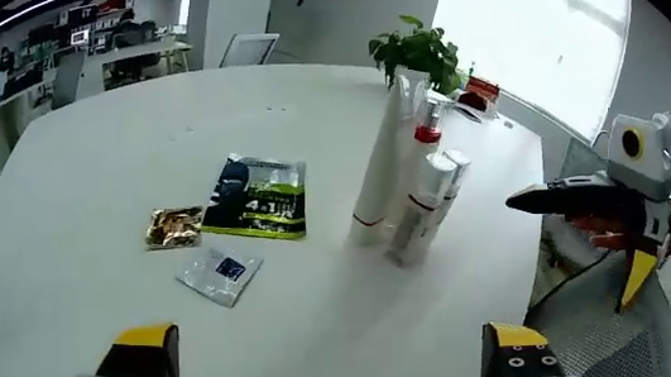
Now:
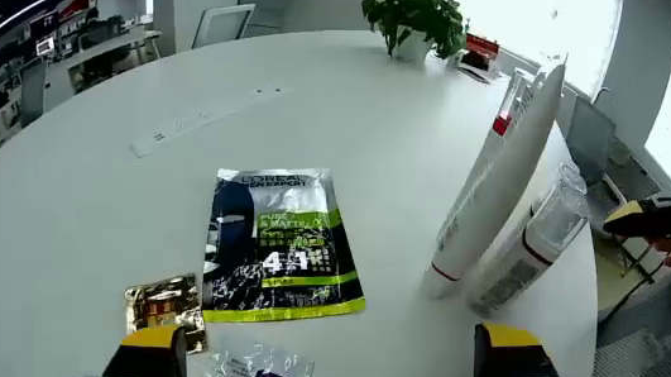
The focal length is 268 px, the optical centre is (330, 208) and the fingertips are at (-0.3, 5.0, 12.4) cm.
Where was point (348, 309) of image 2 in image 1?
[293, 236]
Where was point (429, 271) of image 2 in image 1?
[353, 221]
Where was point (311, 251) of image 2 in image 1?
[279, 204]
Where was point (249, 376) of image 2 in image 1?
[220, 259]
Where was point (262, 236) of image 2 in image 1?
[250, 191]
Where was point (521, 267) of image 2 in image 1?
[411, 215]
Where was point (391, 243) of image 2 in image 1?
[336, 208]
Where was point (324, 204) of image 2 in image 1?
[295, 181]
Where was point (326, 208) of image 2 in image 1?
[296, 183]
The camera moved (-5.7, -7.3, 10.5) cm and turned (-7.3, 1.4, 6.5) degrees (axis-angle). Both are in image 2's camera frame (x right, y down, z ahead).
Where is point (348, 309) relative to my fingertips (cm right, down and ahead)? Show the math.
Match in image 1: (293, 236)
Lens distortion: small
With the camera's turn undone = (293, 236) rotated by (7.3, -1.4, -6.5) degrees = (288, 206)
Shift in y = 206 − 309 = -103 px
Pixels from centre = 206 − 208 = -2 px
Depth = (focal length × move down − pixels from centre × move ahead) / shift = (268 × (-7.3) − (-2) × 10.5) / (-103) = (-1956.4 − (-21)) / (-103) = -1935.4 / (-103) = 18.8 cm
Right of the camera ≈ 1.3 cm
Down from the camera ≈ 7.5 cm
Offset = (right, down, depth) − fingertips = (1.3, 7.5, 18.8) − (-0.3, 5.0, 12.4) = (1.6, 2.5, 6.4) cm
Between the fingers? no
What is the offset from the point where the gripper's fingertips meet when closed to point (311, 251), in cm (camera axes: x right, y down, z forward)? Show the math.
Match in image 1: (279, 204)
Lens distortion: small
With the camera's turn undone = (279, 204) rotated by (7.3, -1.4, -6.5) degrees = (270, 176)
Shift in y = 176 − 251 = -75 px
Pixels from centre = 176 − 208 = -32 px
Depth = (focal length × move down − pixels from centre × move ahead) / shift = (268 × (-7.3) − (-32) × 10.5) / (-75) = (-1956.4 − (-336)) / (-75) = -1620.4 / (-75) = 21.6 cm
Right of the camera = (x − centre x) × depth / focal length = (311 − 330) × 21.6 / 268 = -1.5 cm
Down from the camera = (y − centre y) × depth / focal length = (251 − 208) × 21.6 / 268 = 3.5 cm
Offset = (right, down, depth) − fingertips = (-1.5, 3.5, 21.6) − (-0.3, 5.0, 12.4) = (-1.2, -1.5, 9.2) cm
Between the fingers? no
